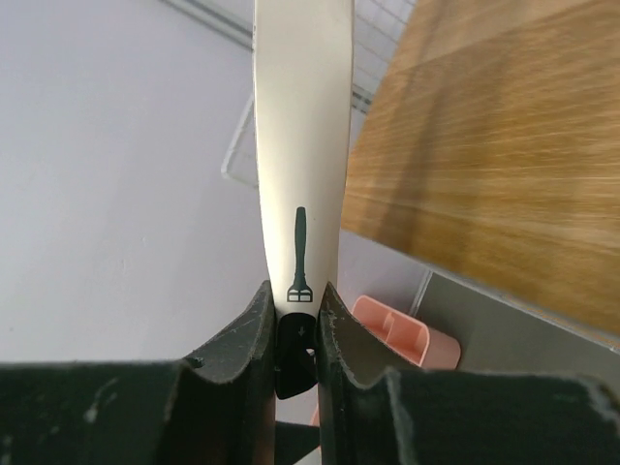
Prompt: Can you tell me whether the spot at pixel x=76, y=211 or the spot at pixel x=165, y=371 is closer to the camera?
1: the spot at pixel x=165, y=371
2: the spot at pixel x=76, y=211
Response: 1: the spot at pixel x=165, y=371

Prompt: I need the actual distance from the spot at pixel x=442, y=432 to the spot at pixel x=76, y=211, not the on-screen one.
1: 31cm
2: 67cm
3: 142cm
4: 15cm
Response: 2: 67cm

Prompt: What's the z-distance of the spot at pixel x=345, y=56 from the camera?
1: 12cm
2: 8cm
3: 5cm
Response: 1: 12cm

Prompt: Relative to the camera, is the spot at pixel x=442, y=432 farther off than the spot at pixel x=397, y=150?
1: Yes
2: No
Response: 2: No

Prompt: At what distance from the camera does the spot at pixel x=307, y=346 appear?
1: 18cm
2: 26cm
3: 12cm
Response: 3: 12cm

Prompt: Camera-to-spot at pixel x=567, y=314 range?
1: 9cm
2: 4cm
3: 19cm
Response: 1: 9cm

